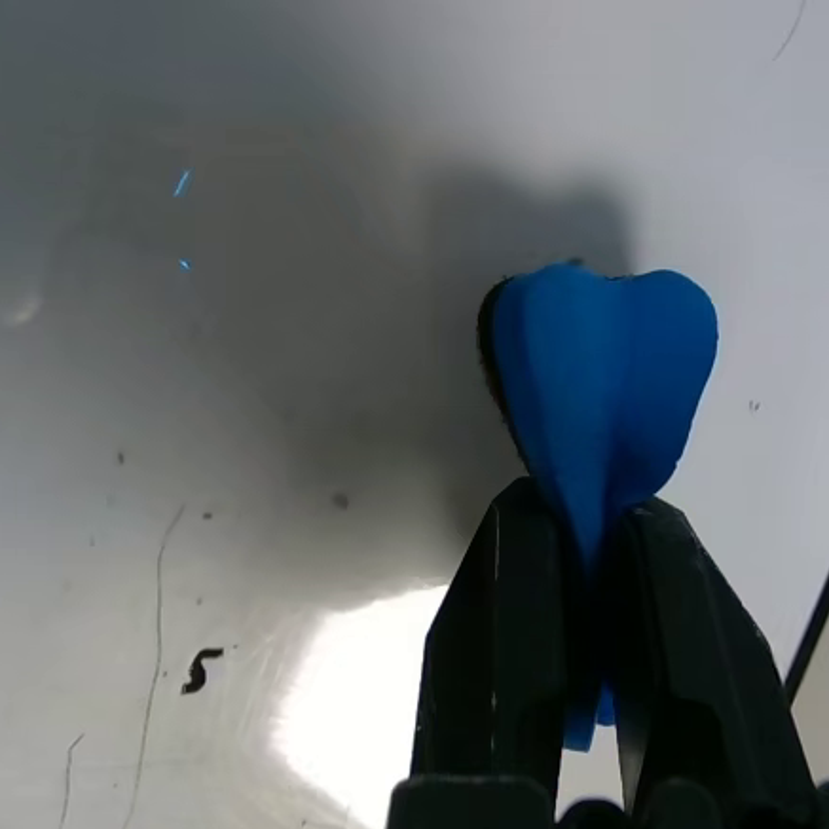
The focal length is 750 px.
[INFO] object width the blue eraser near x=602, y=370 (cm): 2.9
